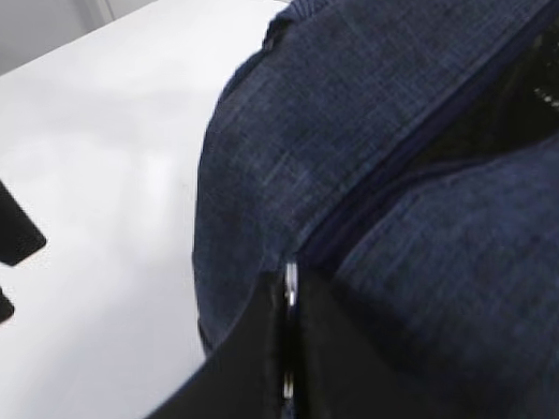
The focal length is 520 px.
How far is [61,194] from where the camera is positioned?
47.8cm

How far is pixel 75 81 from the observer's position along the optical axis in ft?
2.070

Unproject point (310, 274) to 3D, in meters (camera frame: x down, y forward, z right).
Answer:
(0.014, 0.111, 0.007)

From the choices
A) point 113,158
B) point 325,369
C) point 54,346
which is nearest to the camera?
point 325,369

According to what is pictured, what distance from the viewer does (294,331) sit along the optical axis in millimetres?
104

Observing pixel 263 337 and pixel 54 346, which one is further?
pixel 54 346

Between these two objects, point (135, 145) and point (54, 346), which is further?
point (135, 145)

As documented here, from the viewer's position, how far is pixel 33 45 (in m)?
0.826

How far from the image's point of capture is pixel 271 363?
0.083 metres

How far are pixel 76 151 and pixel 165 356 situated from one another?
269mm

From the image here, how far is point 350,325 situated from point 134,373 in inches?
10.83

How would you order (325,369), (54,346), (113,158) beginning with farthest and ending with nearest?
1. (113,158)
2. (54,346)
3. (325,369)

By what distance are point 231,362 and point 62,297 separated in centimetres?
34.5

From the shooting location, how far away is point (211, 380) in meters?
0.078

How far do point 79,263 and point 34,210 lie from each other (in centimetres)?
9.0

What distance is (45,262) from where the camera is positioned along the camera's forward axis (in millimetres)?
420

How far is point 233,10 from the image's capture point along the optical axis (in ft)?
2.335

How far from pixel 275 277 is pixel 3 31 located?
0.820 meters

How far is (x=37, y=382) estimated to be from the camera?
343 mm

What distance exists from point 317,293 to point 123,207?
37.2 cm

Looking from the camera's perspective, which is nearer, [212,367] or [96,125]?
[212,367]

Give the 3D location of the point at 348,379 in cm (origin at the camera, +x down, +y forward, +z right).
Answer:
(2.5, 7.7, 1.0)

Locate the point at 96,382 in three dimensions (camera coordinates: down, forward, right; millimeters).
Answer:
(107, 335, -114)
